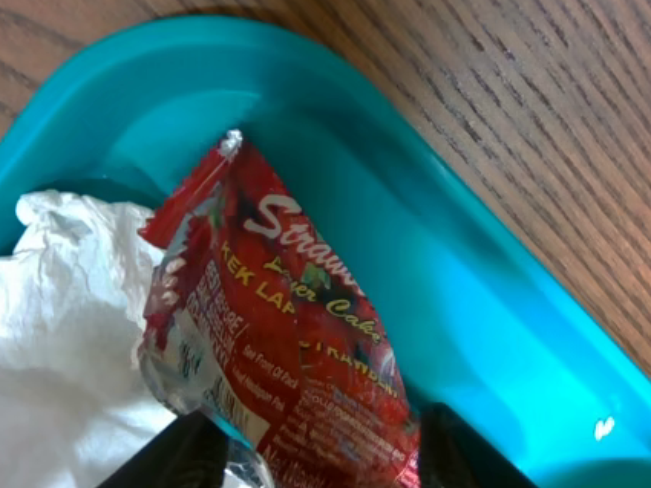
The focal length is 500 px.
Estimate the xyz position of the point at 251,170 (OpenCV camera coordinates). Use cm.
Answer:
(-1.6, -1.6, 11.0)

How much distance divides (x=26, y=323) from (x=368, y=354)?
0.081 meters

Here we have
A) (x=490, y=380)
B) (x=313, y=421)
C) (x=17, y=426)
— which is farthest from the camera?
(x=490, y=380)

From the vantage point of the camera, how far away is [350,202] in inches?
4.86

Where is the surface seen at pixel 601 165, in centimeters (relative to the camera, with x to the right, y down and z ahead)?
(7.0, -2.0, 12.5)

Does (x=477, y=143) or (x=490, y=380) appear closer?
(x=477, y=143)

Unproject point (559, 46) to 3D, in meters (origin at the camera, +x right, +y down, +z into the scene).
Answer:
(0.054, -0.046, 0.115)

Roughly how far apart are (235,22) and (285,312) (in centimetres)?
5.7

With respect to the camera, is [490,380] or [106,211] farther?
[490,380]

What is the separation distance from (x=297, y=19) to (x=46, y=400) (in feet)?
0.357

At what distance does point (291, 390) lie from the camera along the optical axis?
3.68 inches

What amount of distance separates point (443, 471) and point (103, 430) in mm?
93

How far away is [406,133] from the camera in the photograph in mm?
104

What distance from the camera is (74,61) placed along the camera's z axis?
9.5 centimetres

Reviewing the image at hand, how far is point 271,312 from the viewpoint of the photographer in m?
0.097

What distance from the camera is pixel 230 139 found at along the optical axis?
112 mm

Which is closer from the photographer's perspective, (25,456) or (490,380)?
(25,456)

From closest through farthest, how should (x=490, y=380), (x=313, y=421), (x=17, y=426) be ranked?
(x=313, y=421) < (x=17, y=426) < (x=490, y=380)

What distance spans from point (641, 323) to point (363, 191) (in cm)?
9.2

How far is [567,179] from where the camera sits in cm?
12.6

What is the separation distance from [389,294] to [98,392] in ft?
0.265

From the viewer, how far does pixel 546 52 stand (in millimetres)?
115

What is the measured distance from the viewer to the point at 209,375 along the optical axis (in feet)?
0.271
